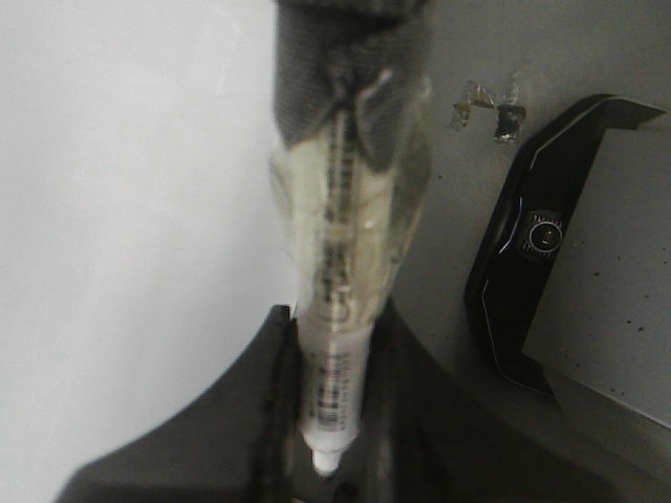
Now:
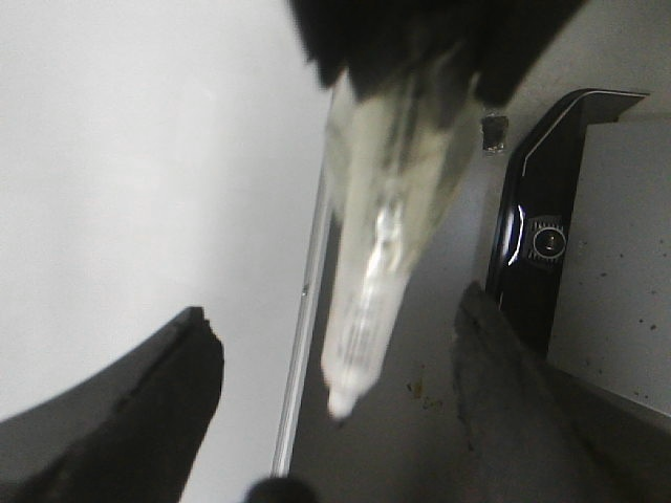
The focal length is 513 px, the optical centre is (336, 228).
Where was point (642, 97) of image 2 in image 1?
[662, 112]
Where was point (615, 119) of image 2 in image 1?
[634, 128]
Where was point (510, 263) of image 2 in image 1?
[500, 252]
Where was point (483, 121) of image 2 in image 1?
[500, 107]
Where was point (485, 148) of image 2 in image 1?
[498, 135]
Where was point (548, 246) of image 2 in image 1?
[544, 240]
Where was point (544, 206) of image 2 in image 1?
[546, 201]
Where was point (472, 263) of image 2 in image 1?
[462, 246]
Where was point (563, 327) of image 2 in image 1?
[544, 320]
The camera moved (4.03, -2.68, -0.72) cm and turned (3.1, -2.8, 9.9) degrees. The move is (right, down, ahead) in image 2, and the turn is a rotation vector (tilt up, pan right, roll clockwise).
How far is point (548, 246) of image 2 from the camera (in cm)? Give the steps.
Same point in image 1: (544, 240)
Lens distortion: small
Without the rotation = (544, 240) rotated by (-3.1, 2.8, -9.9) degrees = (575, 229)
Shift in x = 575 − 548 = 27 px
Pixels from centre = 575 − 336 = 239 px
Depth = (focal length × move right − pixels from centre × move ahead) / shift = (513 × 4.03 − 239 × (-0.72)) / 27 = (2067.39 − (-172.08)) / 27 = 2239.47 / 27 = 82.9 cm
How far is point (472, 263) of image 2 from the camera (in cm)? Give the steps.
Same point in image 1: (462, 246)
Lens distortion: small
Without the rotation = (462, 246) rotated by (-3.1, 2.8, -9.9) degrees = (493, 250)
Shift in x = 493 − 472 = 21 px
Pixels from centre = 493 − 336 = 157 px
Depth = (focal length × move right − pixels from centre × move ahead) / shift = (513 × 4.03 − 157 × (-0.72)) / 21 = (2067.39 − (-113.04)) / 21 = 2180.43 / 21 = 103.8 cm
